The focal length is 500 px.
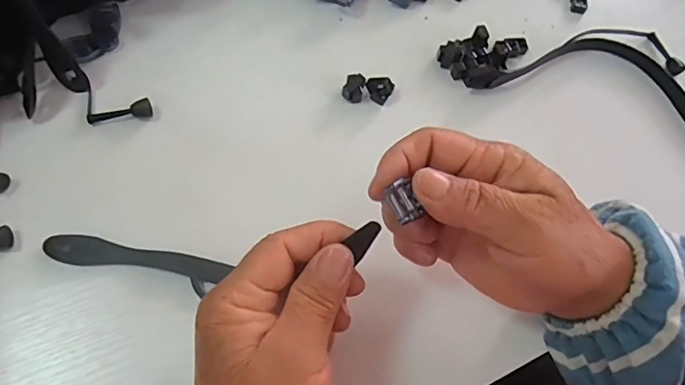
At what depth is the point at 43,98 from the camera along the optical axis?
1.014ft

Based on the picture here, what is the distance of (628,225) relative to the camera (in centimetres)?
23.4

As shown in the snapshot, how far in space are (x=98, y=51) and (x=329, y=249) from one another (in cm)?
22.3

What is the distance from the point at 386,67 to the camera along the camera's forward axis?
34.6 cm

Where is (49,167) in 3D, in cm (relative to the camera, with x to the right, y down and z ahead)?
(-17.0, -1.5, 29.4)

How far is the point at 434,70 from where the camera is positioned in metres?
0.347

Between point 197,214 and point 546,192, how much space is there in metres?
0.183

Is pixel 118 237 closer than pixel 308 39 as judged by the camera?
Yes

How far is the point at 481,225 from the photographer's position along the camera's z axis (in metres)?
0.203

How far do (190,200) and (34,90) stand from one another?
0.386 ft

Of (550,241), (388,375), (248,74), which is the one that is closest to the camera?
(550,241)

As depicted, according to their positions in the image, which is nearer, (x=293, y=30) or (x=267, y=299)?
(x=267, y=299)

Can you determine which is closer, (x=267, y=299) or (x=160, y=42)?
(x=267, y=299)

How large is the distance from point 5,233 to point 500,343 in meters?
0.271

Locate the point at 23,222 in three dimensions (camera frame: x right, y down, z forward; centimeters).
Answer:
(-17.5, 1.6, 27.9)

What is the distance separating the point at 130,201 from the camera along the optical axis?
28.7 cm

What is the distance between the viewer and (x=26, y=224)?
27.8cm

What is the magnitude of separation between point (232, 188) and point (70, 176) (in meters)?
0.094

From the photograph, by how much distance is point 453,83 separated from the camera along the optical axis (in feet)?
1.123

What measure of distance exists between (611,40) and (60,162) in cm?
37.3

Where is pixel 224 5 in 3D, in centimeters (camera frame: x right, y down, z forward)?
(-8.4, -13.4, 35.6)

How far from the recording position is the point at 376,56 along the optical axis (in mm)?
350

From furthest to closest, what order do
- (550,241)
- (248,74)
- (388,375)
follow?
(248,74) > (388,375) > (550,241)
